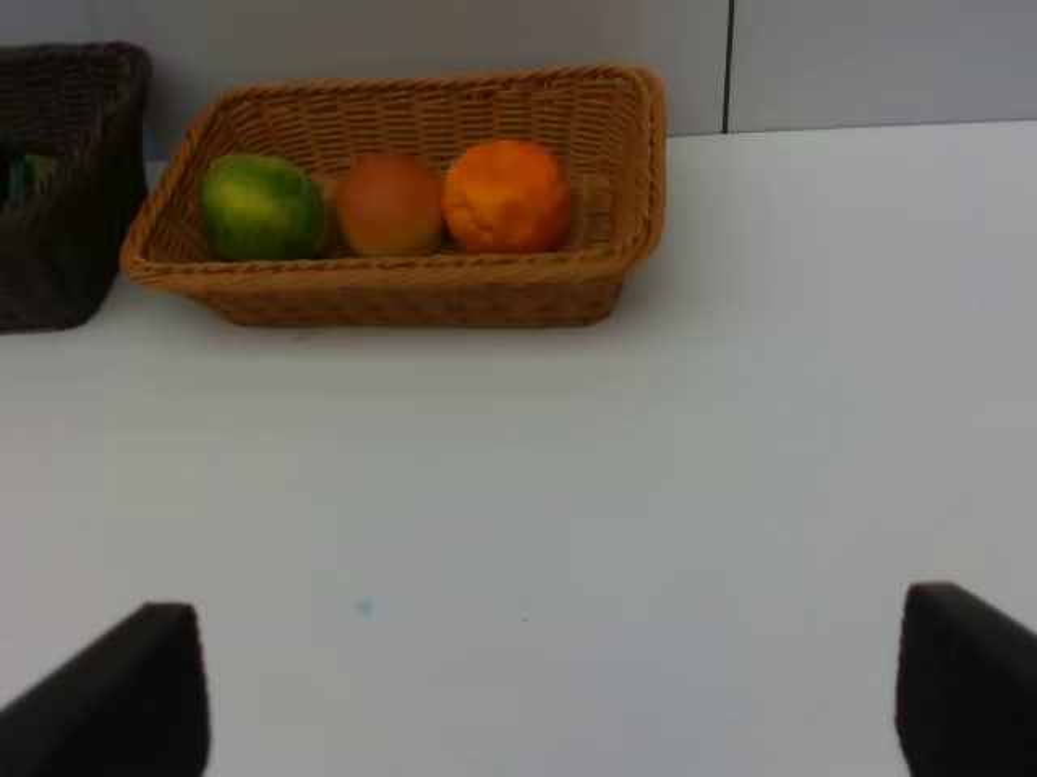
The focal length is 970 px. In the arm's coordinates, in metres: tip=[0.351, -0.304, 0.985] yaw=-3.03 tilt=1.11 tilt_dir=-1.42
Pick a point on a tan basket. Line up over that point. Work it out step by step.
Tan basket: at (407, 292)
Spot straight below the gripper: below the image
Gap right in the image ≈ -0.079 m
Gap up in the image ≈ 0.328 m
Image right, in the arm's axes = (cos(yaw), sin(yaw)) = (cos(-3.03), sin(-3.03)) = (-0.994, -0.111)
Image up, in the arm's axes = (-sin(yaw), cos(yaw)) = (0.111, -0.994)
Move = gap right · image right + gap up · image up = -0.079 · (-0.994, -0.111) + 0.328 · (0.111, -0.994) = (0.115, -0.317) m
Target = tip + move = (0.351, -0.304) + (0.115, -0.317) = (0.466, -0.621) m
Length of the move = √(0.115² + (-0.317)²) = 0.337 m
Lined up already (within 0.02 m)? 0.337 ≥ 0.02, so no
